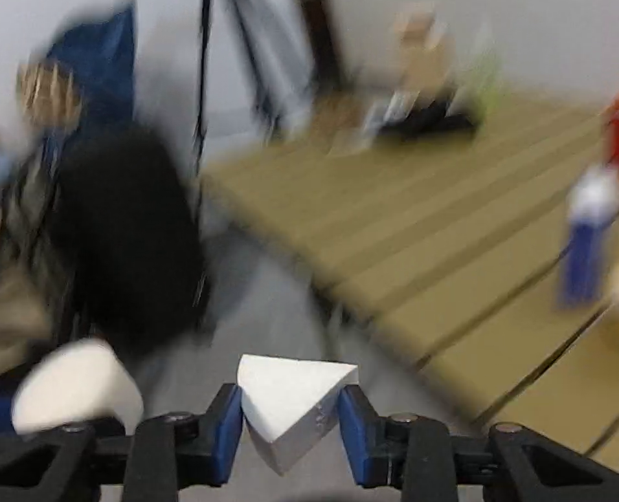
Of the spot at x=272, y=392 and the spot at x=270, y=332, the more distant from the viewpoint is the spot at x=270, y=332.
